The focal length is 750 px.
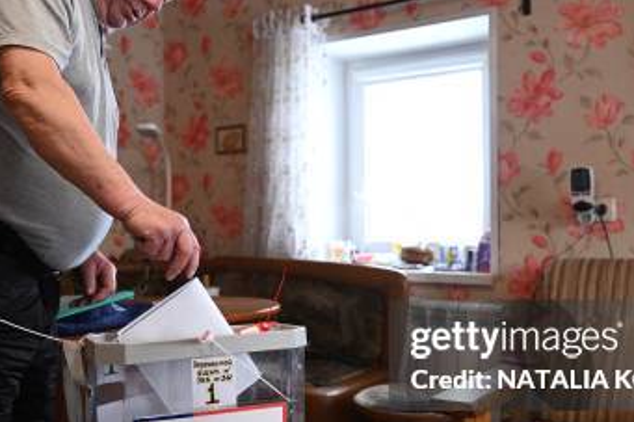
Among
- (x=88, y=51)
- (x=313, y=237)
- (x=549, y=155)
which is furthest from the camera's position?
(x=313, y=237)

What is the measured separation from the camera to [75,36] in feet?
3.56

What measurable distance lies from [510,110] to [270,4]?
129 cm

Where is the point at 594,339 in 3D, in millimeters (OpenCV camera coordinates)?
(842, 391, 2321)

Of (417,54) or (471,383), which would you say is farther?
(417,54)

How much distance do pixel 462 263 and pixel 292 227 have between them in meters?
0.73

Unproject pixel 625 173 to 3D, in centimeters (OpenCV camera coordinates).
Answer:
(107, -13, 266)

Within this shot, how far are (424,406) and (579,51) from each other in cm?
143

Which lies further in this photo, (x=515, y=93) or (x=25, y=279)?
(x=515, y=93)

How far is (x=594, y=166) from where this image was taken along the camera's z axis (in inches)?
107

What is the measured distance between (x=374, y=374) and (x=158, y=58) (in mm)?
2084

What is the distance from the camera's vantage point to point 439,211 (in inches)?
134

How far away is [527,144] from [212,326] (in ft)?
7.10

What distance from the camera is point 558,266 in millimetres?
2466

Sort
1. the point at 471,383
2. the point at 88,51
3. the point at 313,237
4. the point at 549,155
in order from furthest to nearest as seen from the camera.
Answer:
1. the point at 313,237
2. the point at 549,155
3. the point at 471,383
4. the point at 88,51

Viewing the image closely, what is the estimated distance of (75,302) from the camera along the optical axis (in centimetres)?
170

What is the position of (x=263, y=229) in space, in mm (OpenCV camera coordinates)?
(-240, 83, 3332)

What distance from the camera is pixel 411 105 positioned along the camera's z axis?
139 inches

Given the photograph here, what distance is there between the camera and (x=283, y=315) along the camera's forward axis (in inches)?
121

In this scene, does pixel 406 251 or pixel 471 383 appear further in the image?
pixel 406 251

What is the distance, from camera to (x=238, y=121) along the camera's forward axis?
3633mm

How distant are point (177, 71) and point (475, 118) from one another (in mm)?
1541

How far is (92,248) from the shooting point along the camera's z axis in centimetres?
125
